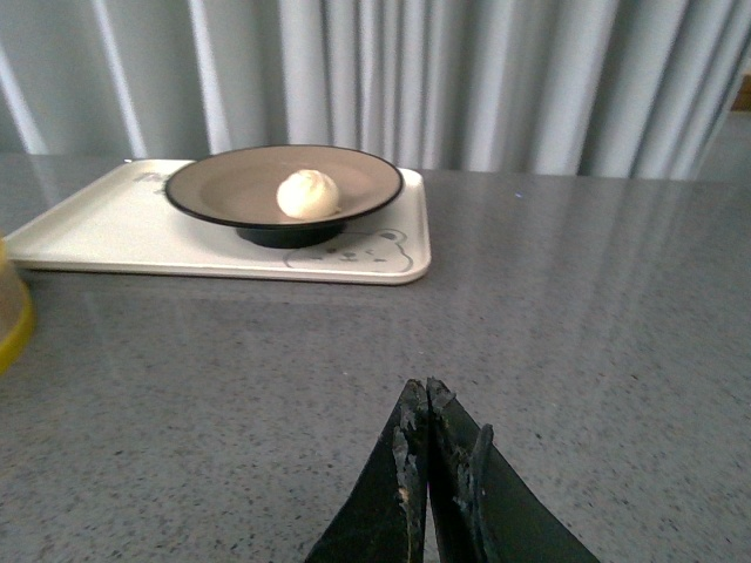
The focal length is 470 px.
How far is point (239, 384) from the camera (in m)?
0.29
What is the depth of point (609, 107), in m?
0.63
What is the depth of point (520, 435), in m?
0.26
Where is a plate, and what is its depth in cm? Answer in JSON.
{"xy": [228, 188], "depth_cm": 48.4}
